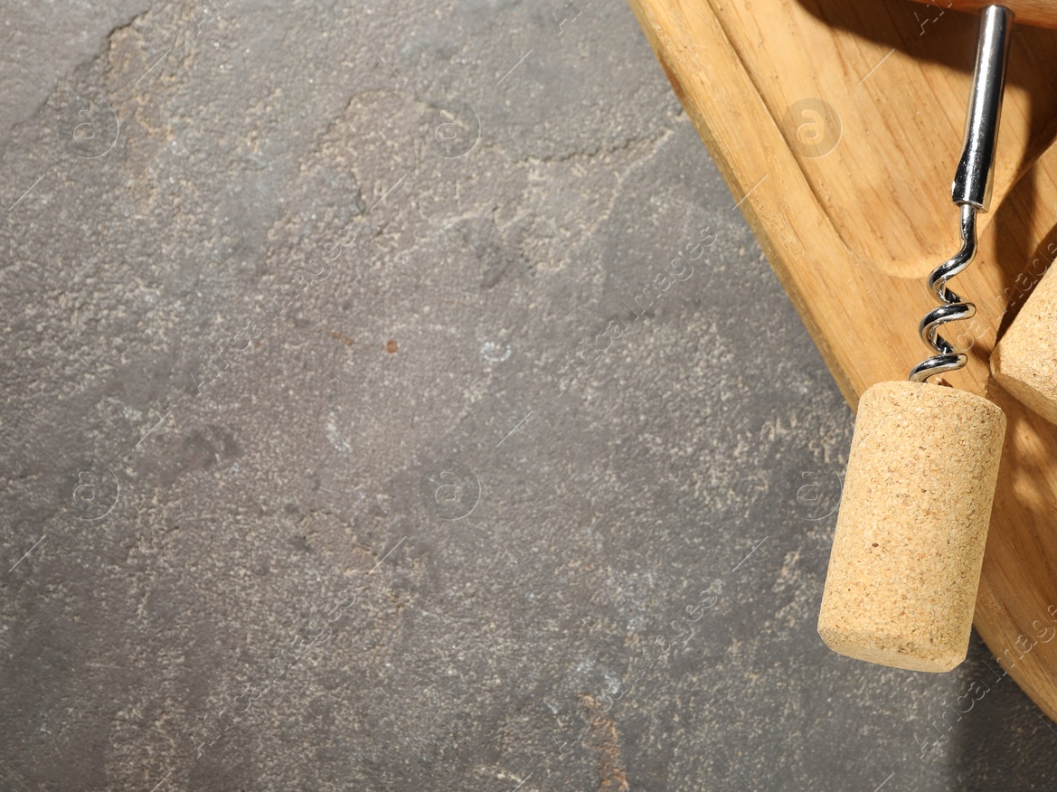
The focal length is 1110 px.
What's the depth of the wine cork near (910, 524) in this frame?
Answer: Approximately 16.9 centimetres.
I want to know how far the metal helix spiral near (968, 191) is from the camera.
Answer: Approximately 17.5 centimetres.
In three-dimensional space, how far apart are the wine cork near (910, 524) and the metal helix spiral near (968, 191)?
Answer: Approximately 5.3 centimetres.
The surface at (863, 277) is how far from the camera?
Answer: Approximately 18.4 centimetres.
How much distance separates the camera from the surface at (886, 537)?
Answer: Approximately 17.0 centimetres.
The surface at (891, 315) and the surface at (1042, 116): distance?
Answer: Approximately 4.7 centimetres.
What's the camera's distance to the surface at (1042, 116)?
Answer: Approximately 19.6 centimetres.
